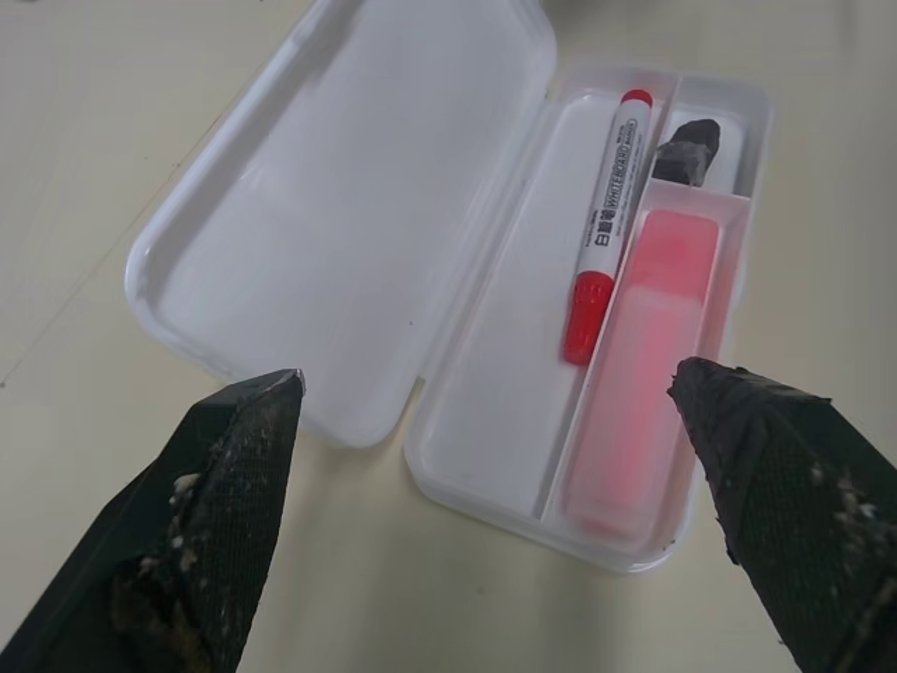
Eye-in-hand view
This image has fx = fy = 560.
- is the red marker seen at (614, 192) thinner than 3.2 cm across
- Yep
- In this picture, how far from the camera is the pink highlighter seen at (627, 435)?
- Estimated at 17.2 cm.
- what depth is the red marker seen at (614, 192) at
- Roughly 20.7 cm.
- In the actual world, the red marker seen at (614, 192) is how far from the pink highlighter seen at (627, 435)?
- approx 9.2 cm
